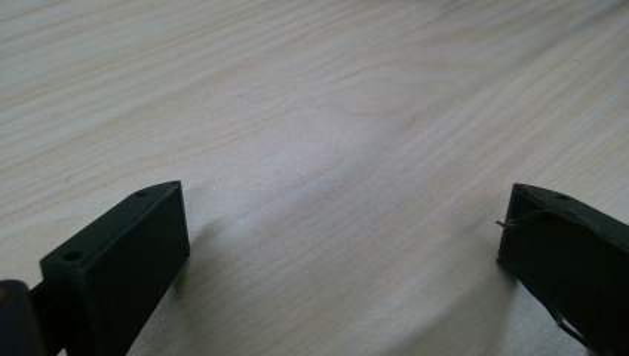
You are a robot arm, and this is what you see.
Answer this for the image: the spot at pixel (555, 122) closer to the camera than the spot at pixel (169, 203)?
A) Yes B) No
B) No
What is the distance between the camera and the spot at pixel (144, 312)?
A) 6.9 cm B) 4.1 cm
A) 6.9 cm
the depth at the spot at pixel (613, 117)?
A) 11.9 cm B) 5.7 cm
A) 11.9 cm
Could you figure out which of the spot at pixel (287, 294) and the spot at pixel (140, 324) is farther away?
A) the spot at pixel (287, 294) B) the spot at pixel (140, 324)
A) the spot at pixel (287, 294)
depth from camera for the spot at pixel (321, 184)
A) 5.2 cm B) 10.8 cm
B) 10.8 cm
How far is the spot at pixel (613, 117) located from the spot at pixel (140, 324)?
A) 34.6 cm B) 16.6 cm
B) 16.6 cm
